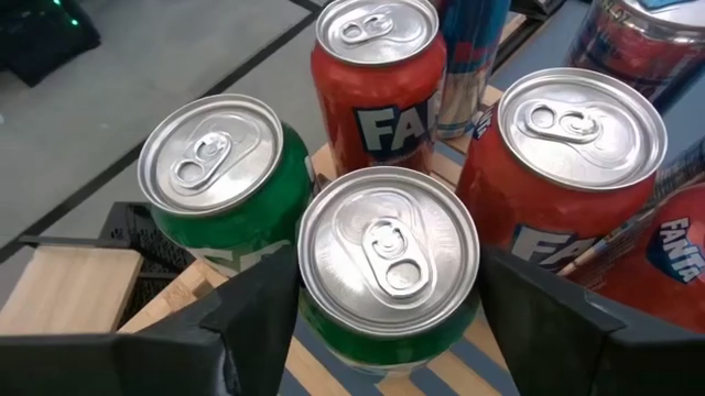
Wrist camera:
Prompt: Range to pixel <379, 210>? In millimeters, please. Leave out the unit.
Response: 103

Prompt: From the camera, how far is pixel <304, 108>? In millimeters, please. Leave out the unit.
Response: 1368

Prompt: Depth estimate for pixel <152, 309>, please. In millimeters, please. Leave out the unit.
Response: 230

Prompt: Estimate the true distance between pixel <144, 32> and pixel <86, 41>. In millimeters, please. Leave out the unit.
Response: 258

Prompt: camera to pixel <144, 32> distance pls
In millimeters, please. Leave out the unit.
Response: 1738

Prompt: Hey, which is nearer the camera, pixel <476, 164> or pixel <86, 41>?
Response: pixel <476, 164>

